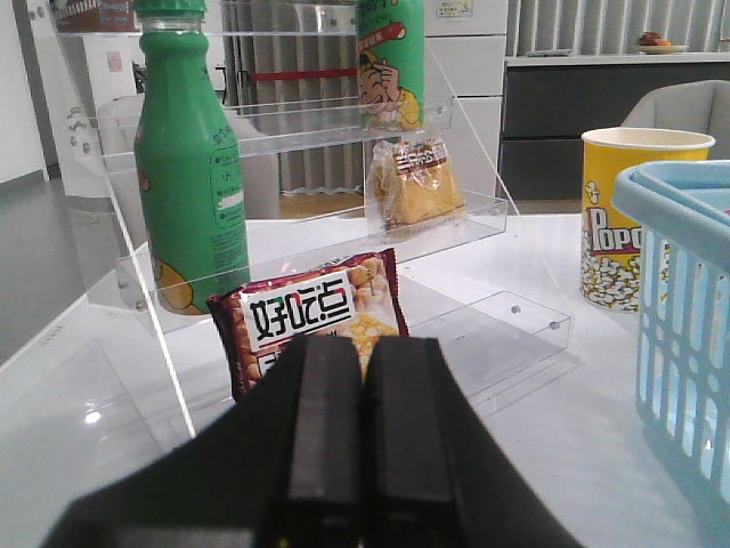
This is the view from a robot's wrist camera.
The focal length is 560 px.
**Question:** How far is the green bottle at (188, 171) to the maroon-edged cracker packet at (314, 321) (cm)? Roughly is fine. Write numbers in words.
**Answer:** Twelve centimetres

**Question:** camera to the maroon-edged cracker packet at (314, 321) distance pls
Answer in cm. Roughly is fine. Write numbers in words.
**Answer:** Thirty-seven centimetres

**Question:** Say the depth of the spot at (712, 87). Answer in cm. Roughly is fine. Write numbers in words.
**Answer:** One hundred sixty-five centimetres

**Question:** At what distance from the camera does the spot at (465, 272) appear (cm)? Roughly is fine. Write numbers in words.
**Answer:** Seventy-one centimetres

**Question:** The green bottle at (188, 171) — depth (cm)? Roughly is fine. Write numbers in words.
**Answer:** Thirty-five centimetres

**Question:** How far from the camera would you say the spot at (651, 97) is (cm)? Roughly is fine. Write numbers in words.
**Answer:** One hundred sixty-four centimetres

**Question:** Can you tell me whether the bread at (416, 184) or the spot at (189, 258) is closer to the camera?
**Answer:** The spot at (189, 258)

